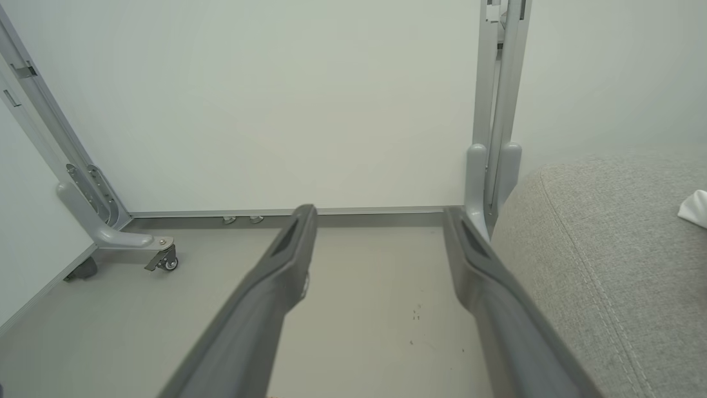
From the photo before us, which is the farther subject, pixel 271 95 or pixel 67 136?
pixel 67 136

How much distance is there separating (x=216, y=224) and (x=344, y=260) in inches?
17.09

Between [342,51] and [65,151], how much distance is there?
720 millimetres

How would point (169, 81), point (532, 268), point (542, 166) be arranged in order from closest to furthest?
point (532, 268) → point (542, 166) → point (169, 81)

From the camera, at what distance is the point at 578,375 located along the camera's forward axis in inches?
2.21

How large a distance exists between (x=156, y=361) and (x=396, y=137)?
645 millimetres

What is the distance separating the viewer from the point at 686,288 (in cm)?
20.2

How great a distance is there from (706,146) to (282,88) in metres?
0.65

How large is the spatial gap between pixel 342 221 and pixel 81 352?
24.70 inches

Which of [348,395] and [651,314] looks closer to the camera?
[651,314]

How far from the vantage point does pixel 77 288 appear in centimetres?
81.6

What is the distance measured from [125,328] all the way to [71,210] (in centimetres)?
31.1

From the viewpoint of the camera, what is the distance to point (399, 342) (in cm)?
57.0

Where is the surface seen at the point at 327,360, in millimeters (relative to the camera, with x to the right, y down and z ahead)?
(-44, 284, 566)

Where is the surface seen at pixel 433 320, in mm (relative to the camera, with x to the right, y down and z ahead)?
(151, 229, 594)

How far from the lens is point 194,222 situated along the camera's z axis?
979mm

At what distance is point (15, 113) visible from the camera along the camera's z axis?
639mm

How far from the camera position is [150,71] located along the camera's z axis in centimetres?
66.3

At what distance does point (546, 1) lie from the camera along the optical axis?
48.4 cm

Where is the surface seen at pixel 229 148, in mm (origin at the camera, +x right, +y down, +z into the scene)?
(-289, -118, 746)

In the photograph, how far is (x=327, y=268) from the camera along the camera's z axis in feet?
2.44

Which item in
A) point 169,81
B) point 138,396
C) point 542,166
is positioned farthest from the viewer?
point 169,81

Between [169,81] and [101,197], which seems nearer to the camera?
[169,81]
